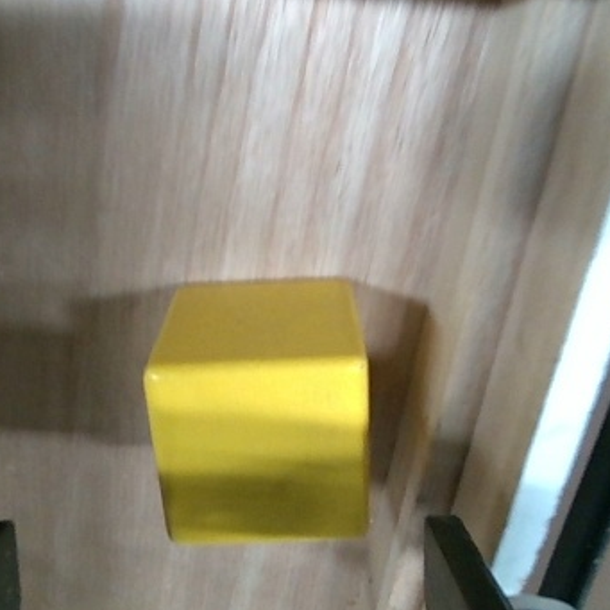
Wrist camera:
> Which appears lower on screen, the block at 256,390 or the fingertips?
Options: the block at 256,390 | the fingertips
the fingertips
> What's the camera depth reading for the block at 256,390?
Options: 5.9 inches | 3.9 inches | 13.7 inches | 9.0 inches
5.9 inches
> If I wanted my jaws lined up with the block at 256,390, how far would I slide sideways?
Right 0.3 inches.
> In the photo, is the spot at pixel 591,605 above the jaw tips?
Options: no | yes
no
